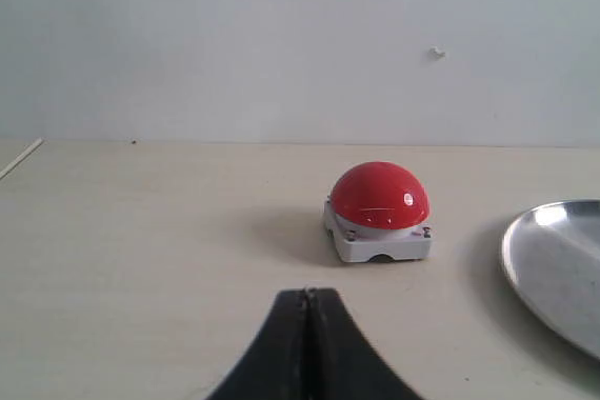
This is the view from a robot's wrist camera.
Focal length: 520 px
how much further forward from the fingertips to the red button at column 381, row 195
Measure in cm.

Roughly 32.4 cm.

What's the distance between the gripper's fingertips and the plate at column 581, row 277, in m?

Roughly 0.414 m.

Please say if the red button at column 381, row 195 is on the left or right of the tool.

Right.

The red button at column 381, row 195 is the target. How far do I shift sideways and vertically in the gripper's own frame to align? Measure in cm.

7.0 cm right and 9.3 cm down.

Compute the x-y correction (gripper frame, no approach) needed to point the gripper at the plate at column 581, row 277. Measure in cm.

24.2 cm right and 15.9 cm down.

